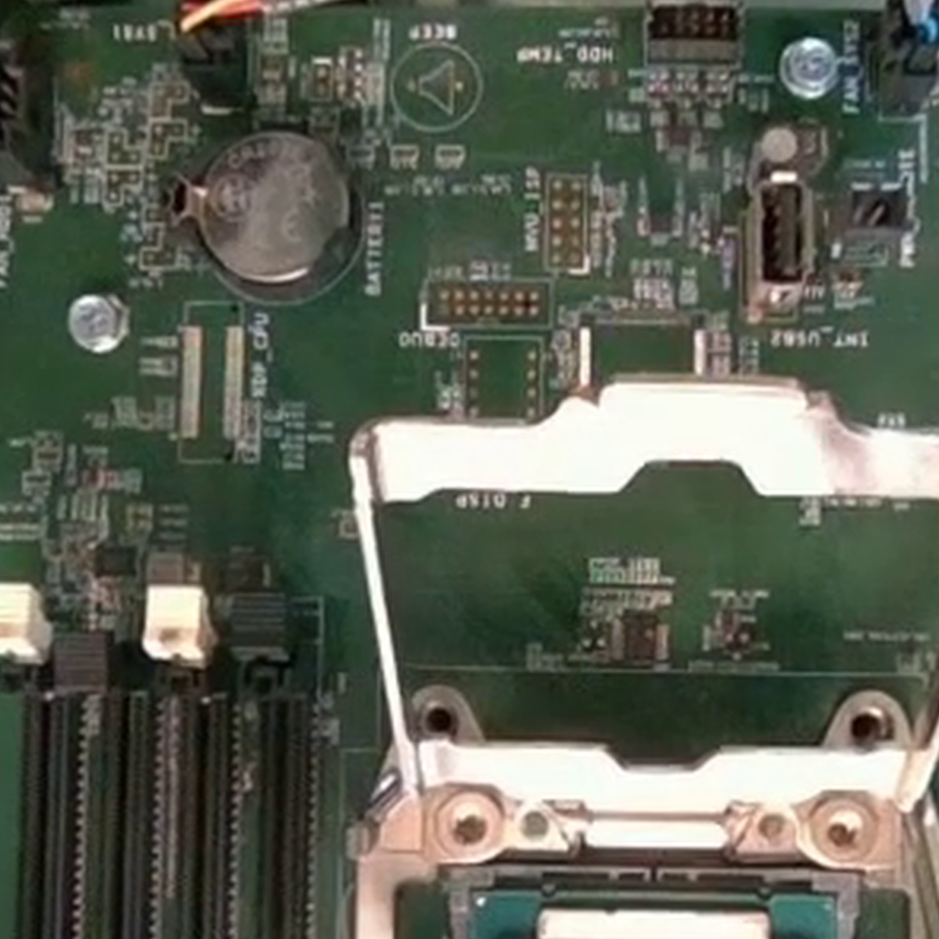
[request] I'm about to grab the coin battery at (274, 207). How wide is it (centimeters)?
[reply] Something like 2.1 cm.
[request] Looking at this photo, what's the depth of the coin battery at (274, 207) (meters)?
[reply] Close to 0.162 m.
